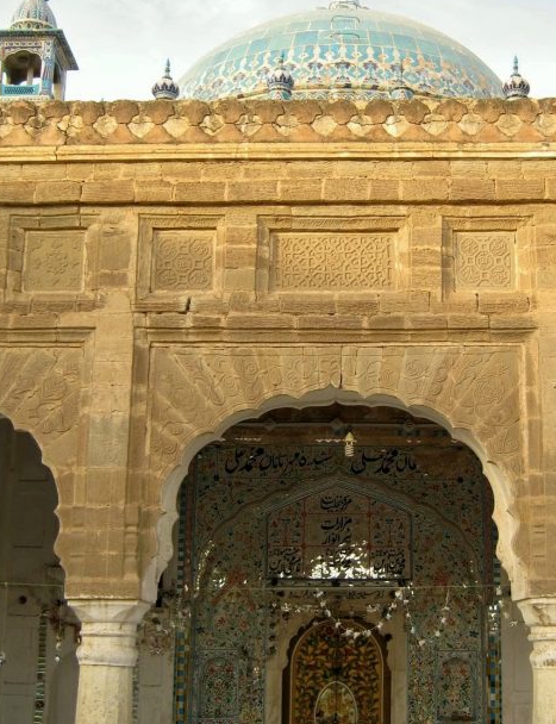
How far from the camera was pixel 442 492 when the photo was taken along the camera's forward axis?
10446 mm

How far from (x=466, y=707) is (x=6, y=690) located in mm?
4191

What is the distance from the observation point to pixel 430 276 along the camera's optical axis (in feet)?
23.6

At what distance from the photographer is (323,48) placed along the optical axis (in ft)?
43.2

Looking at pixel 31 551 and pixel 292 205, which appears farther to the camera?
pixel 31 551

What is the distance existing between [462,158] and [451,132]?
20 centimetres

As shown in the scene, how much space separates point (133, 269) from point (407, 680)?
499cm

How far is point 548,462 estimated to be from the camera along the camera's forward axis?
22.3ft

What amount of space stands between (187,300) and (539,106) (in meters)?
2.66

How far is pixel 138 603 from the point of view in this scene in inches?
266

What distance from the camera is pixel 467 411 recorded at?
6.93 m

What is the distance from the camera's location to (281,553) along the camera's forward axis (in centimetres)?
1045

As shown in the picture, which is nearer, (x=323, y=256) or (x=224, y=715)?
(x=323, y=256)

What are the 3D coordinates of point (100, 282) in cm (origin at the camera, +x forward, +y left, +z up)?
(732, 115, 51)

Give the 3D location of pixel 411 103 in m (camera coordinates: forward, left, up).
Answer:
(7.43, -0.88, 1.72)

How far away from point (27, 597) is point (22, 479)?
43.1 inches

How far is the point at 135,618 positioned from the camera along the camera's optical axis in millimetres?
6817

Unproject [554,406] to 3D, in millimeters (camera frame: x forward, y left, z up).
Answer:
(6868, -1708, -276)

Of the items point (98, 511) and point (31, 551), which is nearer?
point (98, 511)

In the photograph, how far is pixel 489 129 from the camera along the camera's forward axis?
7.39 metres

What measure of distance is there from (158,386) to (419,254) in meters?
1.88
